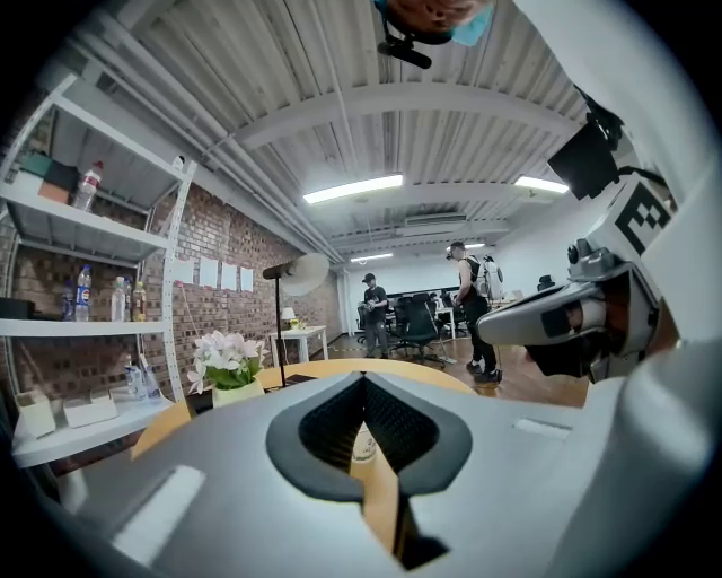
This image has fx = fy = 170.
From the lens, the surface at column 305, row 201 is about two hundred sixty-seven centimetres away.
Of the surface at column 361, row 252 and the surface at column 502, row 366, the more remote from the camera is the surface at column 361, row 252.
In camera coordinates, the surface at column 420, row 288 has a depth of four hundred eighty-five centimetres.
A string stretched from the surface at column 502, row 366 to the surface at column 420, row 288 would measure three hundred twenty-six centimetres.
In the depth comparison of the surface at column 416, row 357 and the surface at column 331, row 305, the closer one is the surface at column 416, row 357.
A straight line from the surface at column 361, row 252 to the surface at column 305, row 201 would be two hundred sixty-three centimetres long.
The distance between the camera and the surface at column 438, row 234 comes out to four hundred nineteen centimetres.
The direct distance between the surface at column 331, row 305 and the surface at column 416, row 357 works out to three hundred seven centimetres.
